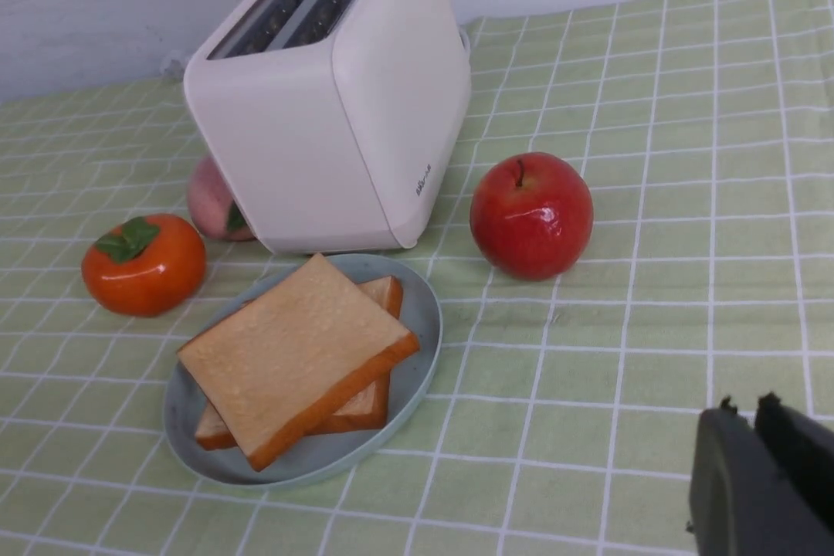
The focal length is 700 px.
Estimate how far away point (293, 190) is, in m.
0.477
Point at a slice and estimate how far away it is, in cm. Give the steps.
Position in the image: (303, 348)
Edge pixels: (218, 410), (376, 302)
Apparent span = √((376 − 218)² + (410 − 302)²) = 191 px
Actual span ≈ 11.3 cm
Distance from the camera = focal length × actual span / apparent span = 700 × 11.3 / 191 = 41.4 cm
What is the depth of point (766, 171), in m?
0.476
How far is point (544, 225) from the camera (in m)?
0.422
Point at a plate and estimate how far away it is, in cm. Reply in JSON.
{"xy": [323, 454], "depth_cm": 40.9}
